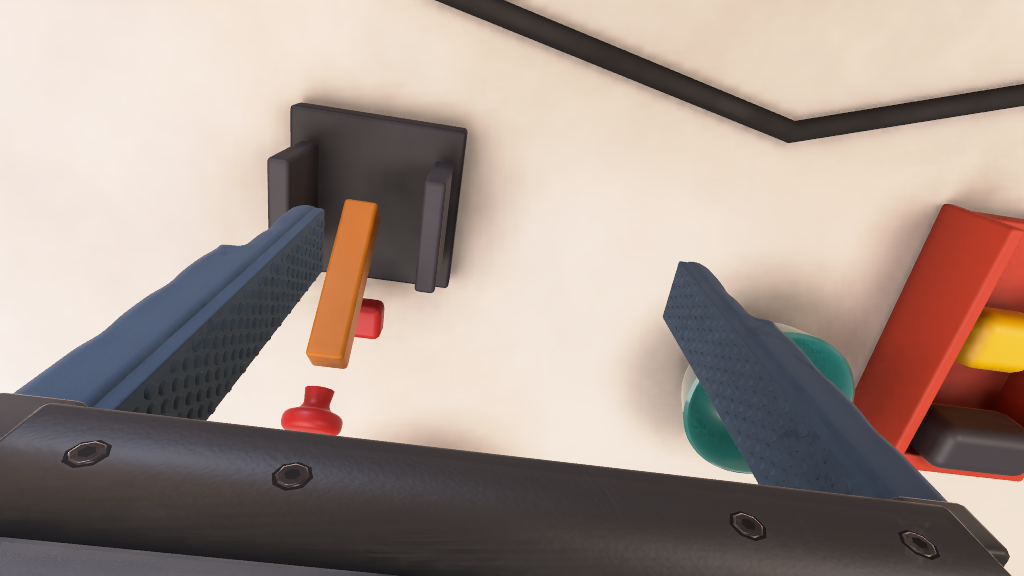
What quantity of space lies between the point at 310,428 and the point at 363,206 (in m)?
0.11

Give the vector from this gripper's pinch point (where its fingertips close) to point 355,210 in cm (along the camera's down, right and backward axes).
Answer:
(-2.8, -7.0, -5.9)

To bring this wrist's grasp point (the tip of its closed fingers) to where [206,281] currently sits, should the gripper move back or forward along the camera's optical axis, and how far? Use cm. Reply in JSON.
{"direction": "back", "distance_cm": 7.4}

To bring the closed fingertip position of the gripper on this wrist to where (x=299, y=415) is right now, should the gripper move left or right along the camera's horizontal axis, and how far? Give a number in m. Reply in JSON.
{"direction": "left", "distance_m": 0.079}

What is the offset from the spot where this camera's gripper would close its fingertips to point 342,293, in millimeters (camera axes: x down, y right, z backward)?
(11, -71, -40)

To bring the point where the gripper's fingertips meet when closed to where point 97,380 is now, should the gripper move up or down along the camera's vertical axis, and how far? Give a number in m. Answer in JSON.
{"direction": "down", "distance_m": 0.024}

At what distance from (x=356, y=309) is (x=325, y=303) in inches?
0.53

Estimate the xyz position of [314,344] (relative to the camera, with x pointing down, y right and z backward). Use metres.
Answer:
(0.024, -0.083, -0.236)

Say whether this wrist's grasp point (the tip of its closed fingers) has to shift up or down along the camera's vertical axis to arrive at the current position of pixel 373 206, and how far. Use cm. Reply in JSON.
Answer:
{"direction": "up", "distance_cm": 3.1}

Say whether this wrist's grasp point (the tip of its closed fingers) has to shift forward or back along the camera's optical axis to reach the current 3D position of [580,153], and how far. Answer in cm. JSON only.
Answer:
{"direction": "forward", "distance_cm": 10.5}

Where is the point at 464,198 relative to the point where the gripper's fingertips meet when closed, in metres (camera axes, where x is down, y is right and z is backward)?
(-0.043, -0.023, -0.113)

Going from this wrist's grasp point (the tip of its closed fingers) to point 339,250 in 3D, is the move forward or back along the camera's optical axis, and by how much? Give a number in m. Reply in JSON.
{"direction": "forward", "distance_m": 0.049}

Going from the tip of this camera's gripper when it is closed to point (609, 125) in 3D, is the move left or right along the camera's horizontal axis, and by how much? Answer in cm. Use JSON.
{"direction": "right", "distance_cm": 5.7}

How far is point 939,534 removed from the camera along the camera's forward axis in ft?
0.26

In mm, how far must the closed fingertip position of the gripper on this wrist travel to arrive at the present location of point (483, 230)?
125

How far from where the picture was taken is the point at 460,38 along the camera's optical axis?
0.944 ft

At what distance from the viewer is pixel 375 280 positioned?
1.117ft

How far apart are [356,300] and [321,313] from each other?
0.02 meters

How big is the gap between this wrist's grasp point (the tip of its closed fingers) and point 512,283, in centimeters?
13.6

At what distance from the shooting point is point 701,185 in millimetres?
322
